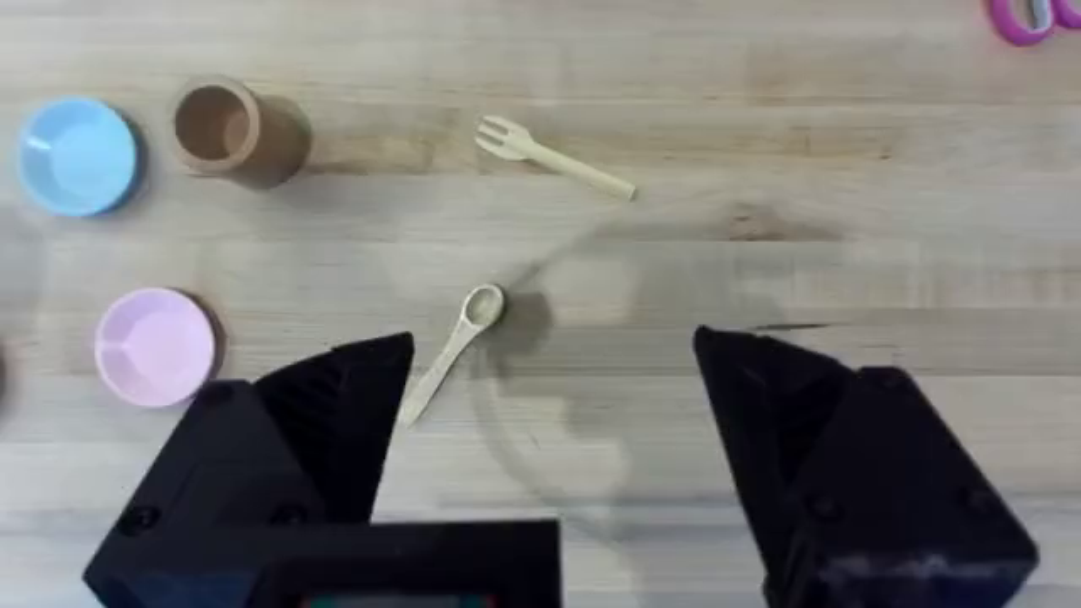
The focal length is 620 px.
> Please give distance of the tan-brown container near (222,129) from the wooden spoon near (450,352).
20.9 centimetres
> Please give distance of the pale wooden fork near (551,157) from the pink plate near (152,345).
29.6 centimetres
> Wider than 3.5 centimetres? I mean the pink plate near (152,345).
yes
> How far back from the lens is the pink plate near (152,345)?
41.4 centimetres
